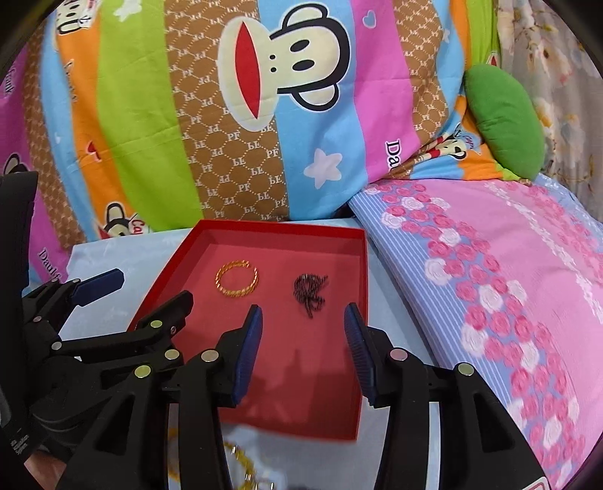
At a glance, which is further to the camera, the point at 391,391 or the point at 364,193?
the point at 364,193

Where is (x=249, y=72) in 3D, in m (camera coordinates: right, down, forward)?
(-0.074, -0.251, 0.247)

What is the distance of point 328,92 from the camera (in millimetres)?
274

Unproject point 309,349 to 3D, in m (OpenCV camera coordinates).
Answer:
(0.007, 0.100, 0.231)

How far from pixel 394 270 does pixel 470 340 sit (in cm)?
12.7

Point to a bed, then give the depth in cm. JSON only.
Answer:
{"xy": [501, 241], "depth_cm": 26.3}

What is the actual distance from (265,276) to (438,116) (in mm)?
444

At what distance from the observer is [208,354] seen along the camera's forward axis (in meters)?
0.075

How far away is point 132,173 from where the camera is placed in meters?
0.299

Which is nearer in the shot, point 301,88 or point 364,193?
point 301,88

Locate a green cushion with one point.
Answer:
(505, 121)

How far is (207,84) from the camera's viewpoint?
0.243m

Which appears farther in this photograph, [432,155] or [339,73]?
[432,155]

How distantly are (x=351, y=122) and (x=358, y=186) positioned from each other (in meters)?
0.107

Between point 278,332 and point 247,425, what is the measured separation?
0.109m

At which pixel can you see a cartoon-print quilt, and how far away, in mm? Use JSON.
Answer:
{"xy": [234, 124], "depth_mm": 281}

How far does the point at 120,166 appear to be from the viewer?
0.286 meters

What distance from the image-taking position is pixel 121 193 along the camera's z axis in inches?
13.07

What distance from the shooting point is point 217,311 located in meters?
0.269

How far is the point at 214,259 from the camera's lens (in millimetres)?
333
